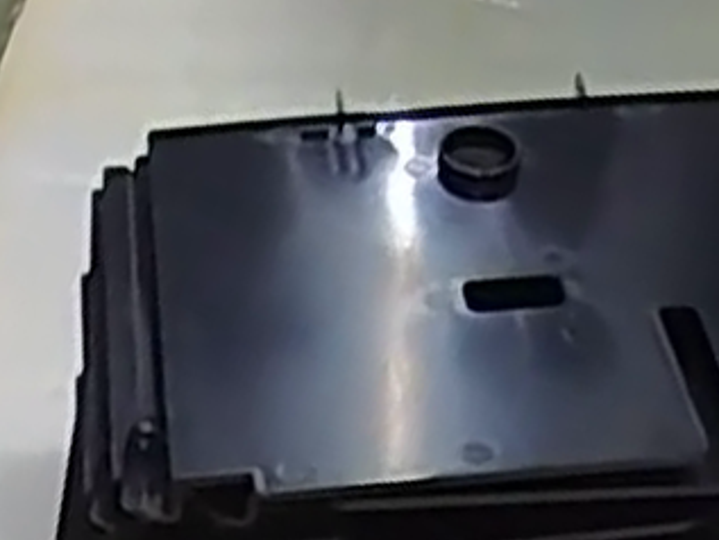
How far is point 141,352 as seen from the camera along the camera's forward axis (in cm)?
36.7

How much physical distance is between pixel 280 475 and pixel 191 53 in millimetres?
394

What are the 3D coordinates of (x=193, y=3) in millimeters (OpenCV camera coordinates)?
(-73, -118, 732)

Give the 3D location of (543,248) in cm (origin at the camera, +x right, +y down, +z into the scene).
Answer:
(4.4, -0.5, 39.0)

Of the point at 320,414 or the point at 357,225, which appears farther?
the point at 357,225

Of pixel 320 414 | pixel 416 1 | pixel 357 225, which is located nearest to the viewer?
pixel 320 414

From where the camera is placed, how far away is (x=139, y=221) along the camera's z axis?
404 mm

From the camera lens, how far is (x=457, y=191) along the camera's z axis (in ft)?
1.339

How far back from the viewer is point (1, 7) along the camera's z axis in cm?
73.2

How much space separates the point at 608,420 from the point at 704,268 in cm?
5.7

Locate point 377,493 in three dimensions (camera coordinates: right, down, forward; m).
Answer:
(0.004, 0.045, 0.331)

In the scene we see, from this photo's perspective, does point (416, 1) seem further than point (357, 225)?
Yes

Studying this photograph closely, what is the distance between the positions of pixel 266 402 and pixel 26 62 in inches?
14.39

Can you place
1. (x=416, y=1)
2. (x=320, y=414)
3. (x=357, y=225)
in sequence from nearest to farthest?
(x=320, y=414) < (x=357, y=225) < (x=416, y=1)

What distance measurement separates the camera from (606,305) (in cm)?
37.7

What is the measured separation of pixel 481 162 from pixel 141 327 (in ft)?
0.320

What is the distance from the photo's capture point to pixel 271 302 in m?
0.378

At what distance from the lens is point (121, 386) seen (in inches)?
14.37

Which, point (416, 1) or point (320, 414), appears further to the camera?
point (416, 1)

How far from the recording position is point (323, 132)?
1.389 feet

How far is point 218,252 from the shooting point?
39.1 centimetres

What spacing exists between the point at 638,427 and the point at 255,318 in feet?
0.293

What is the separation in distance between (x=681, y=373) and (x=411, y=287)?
0.066m
